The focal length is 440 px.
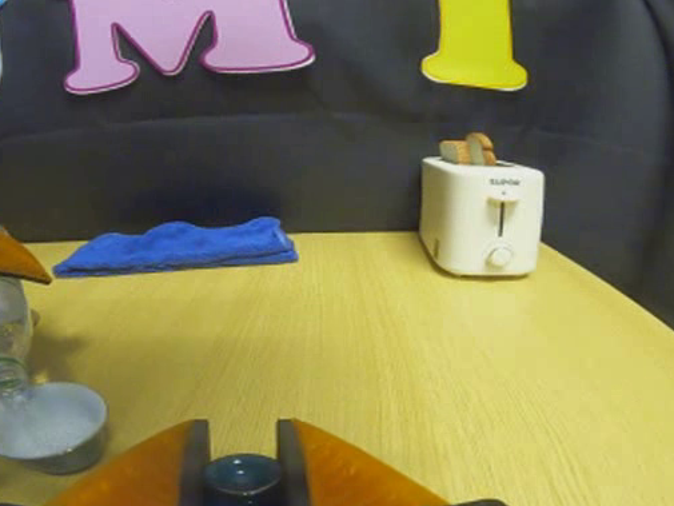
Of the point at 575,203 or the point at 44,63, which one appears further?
the point at 575,203

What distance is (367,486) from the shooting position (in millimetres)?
94

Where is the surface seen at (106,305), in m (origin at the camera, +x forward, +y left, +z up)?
(0.445, 0.269, -0.069)

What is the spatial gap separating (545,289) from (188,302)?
42.8 centimetres

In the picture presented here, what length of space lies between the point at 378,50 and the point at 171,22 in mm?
303

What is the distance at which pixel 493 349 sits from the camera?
358 millimetres

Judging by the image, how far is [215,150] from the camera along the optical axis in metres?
0.606

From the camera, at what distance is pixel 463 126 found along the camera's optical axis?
612mm

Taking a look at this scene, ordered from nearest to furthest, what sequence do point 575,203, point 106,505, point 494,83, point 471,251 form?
1. point 106,505
2. point 471,251
3. point 494,83
4. point 575,203

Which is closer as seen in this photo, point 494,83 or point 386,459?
point 386,459

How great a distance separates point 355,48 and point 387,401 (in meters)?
0.521

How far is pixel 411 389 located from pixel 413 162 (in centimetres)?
43.4

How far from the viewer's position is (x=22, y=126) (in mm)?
538

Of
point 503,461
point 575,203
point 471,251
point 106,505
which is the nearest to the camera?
point 106,505

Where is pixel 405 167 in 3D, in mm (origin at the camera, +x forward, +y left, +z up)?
(643, -109, 148)

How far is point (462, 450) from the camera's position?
0.237 metres

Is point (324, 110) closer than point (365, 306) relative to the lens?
No

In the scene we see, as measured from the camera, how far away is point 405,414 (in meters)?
0.276

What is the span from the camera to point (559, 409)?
0.880 ft

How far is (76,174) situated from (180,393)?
50.8 cm

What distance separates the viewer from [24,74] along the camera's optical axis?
0.499 meters

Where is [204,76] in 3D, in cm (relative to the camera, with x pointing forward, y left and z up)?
(55.3, 17.8, 29.5)

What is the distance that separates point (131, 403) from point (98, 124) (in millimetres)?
510
